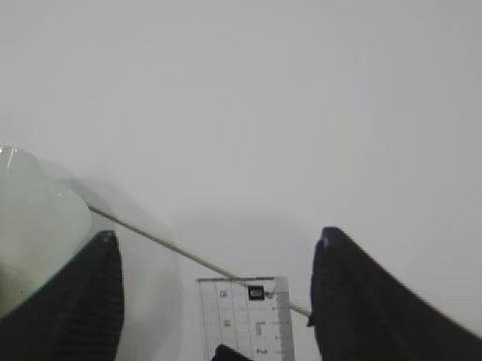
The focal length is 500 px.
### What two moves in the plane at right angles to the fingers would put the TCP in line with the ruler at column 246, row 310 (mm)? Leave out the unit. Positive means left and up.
(-10, -43)

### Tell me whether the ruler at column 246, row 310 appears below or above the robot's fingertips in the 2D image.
below

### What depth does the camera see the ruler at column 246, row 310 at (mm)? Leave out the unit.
159

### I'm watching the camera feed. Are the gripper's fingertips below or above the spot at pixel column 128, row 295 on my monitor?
above

